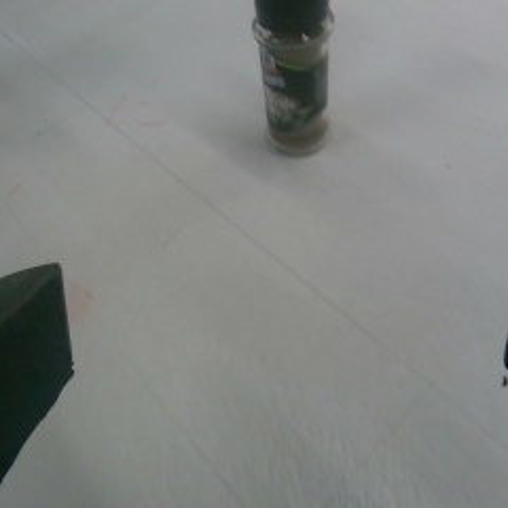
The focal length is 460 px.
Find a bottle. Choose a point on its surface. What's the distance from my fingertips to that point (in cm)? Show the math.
Where the fingertips would meet: at (281, 280), depth ≈ 11.2 cm
Bottle: at (293, 22), depth ≈ 22.1 cm
Ahead = object depth − fingertip depth = 22.1 − 11.2 = 10.9 cm
Right of the fingertips ≈ 1.5 cm
Down from the fingertips ≈ -11.8 cm
Straight-line distance = √(ahead² + right² + down²) = √(10.9² + 1.5² + (-11.8)²) = 16.1 cm
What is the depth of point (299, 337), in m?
0.223
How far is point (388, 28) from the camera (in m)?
0.361
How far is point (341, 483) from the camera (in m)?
0.185
